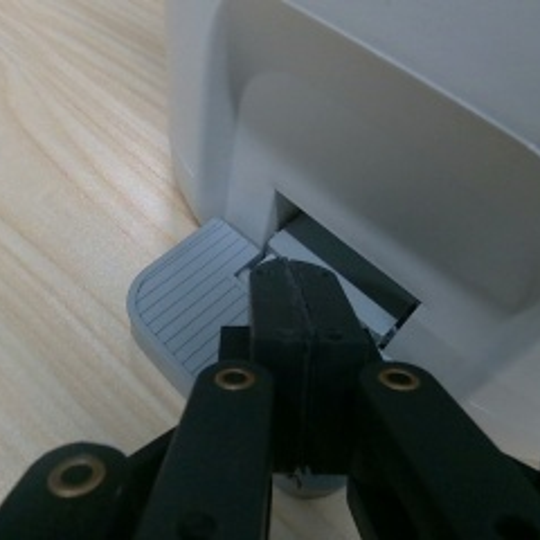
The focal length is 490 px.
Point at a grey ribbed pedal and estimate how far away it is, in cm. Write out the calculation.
Pixel: (187, 298)
Opposite edges: (147, 353), (245, 239)
Apparent size = sqrt((245 - 147)^2 + (353 - 239)^2) = 150 px
Real size ≈ 3.7 cm
Distance = focal length * real size / apparent size = 490 * 3.7 / 150 = 12.1 cm
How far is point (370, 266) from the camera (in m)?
0.098
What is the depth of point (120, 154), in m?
0.157
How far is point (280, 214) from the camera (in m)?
0.108
